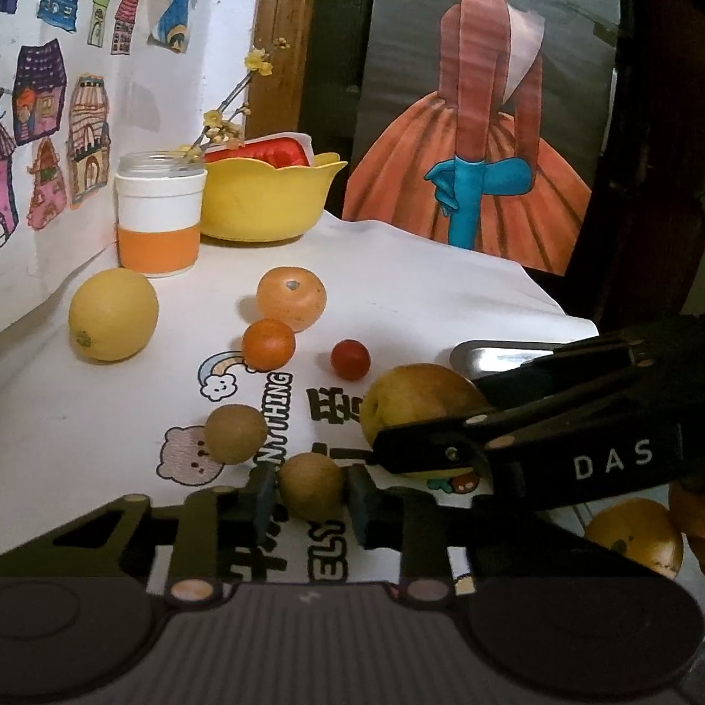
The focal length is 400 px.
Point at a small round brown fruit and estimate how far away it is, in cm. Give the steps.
Location: (235, 429)
Edge pixels: (204, 434), (267, 434)
Size in pixels = 267 - 204 = 63 px
Real size ≈ 2.8 cm
Depth = focal length × real size / size in pixels = 400 × 2.8 / 63 = 17.8 cm
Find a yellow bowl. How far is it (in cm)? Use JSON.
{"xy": [253, 202], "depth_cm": 37.1}
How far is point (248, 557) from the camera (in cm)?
14.1
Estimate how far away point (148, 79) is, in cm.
30.1
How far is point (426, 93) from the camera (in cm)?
62.7
